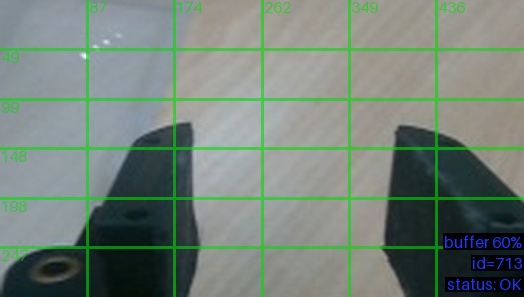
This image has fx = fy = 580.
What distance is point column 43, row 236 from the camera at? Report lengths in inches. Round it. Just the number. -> 7
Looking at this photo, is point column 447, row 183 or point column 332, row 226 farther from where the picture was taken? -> point column 332, row 226
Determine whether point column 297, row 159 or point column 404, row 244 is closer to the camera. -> point column 404, row 244
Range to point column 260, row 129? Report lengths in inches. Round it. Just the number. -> 8
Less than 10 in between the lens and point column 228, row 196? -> yes
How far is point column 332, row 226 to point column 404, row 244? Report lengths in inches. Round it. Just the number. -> 4
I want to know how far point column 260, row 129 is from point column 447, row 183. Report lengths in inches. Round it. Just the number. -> 5
